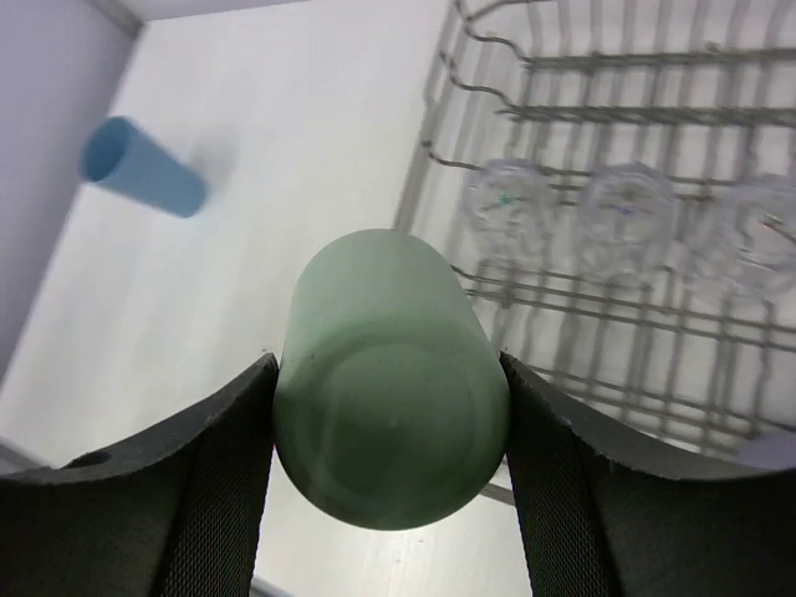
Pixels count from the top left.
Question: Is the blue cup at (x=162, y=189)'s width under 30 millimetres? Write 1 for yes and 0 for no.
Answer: 0

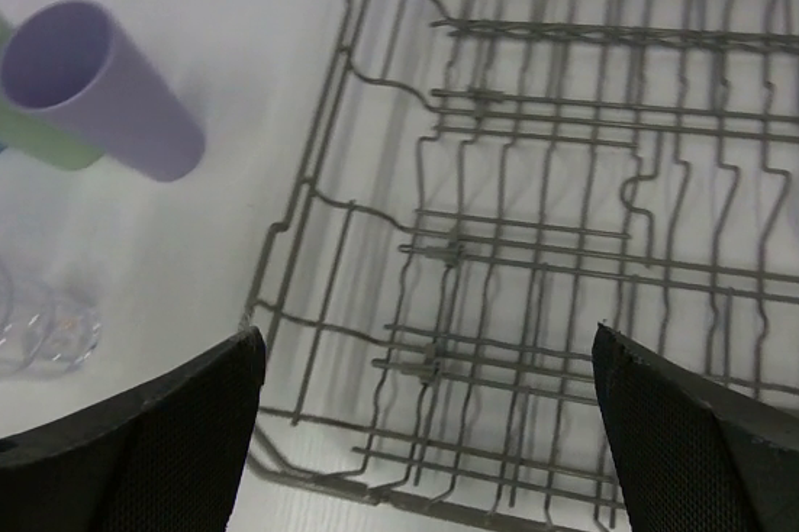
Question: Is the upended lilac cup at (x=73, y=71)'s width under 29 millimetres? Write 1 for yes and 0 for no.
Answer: 0

